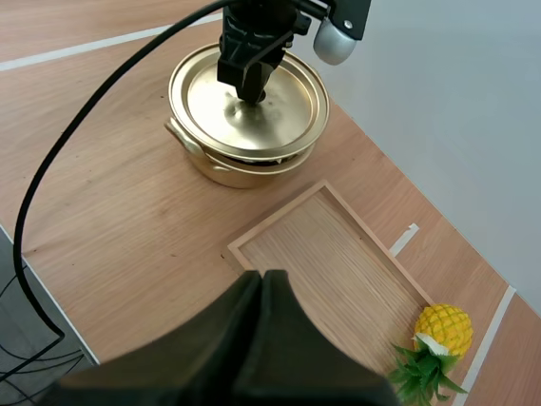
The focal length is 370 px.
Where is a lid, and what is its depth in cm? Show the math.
Pixel: (273, 128)
Endpoints: (169, 94), (328, 113)
Apparent size = √((328 − 169)² + (113 − 94)²) = 160 px
Actual size ≈ 17.5 cm
Distance = focal length × actual size / apparent size = 370 × 17.5 / 160 = 40.5 cm
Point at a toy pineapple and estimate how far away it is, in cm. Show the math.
Pixel: (442, 328)
Endpoints: (397, 351), (460, 359)
Apparent size = √((460 − 397)² + (359 − 351)²) = 64 px
Actual size ≈ 6.1 cm
Distance = focal length × actual size / apparent size = 370 × 6.1 / 64 = 35.3 cm
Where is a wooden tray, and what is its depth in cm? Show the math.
Pixel: (354, 290)
Endpoints: (271, 215), (391, 346)
Apparent size = √((391 − 271)² + (346 − 215)²) = 178 px
Actual size ≈ 19.7 cm
Distance = focal length × actual size / apparent size = 370 × 19.7 / 178 = 40.9 cm
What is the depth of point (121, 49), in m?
0.47
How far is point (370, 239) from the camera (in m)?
0.45
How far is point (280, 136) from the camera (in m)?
0.40
